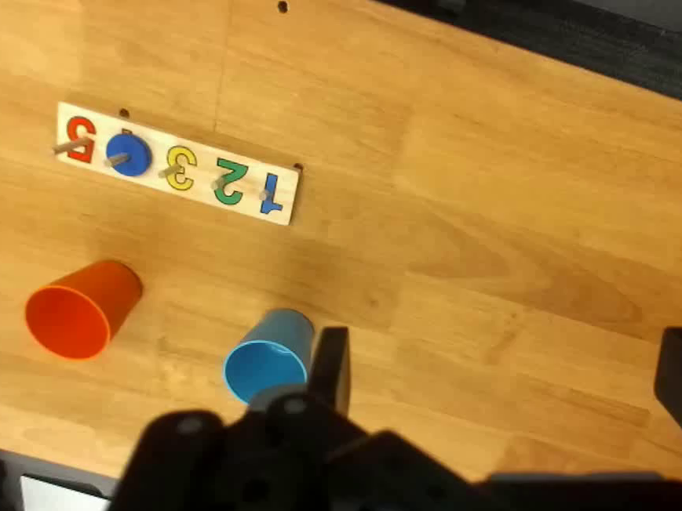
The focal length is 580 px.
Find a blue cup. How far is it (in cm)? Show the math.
Location: (265, 363)
Endpoints: (238, 399), (309, 321)
Size in pixels = √((309 - 238)² + (399 - 321)²) = 105 px
Actual size ≈ 10.4 cm
Distance = focal length × actual size / size in pixels = 580 × 10.4 / 105 = 57.4 cm
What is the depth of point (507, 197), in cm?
52.0
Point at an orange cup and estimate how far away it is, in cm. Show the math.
Location: (70, 326)
Endpoints: (69, 274), (105, 346)
Size in pixels = √((105 - 69)² + (346 - 274)²) = 80 px
Actual size ≈ 7.8 cm
Distance = focal length × actual size / size in pixels = 580 × 7.8 / 80 = 56.5 cm
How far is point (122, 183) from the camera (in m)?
0.544
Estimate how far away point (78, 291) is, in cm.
49.9
